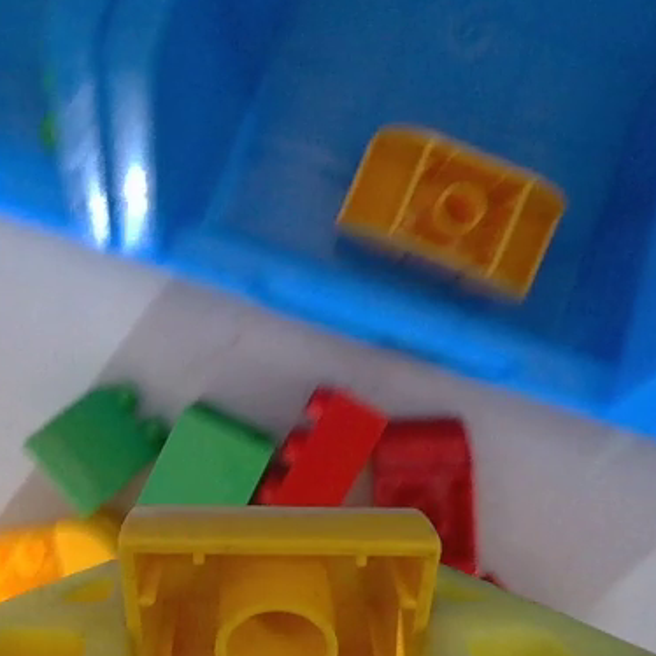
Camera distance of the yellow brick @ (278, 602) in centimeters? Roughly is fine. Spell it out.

seven centimetres

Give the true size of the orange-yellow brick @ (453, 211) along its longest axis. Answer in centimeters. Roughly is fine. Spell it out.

six centimetres

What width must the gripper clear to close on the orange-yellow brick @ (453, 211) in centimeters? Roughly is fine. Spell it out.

four centimetres

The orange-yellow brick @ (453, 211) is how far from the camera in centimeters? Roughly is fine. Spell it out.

twenty centimetres

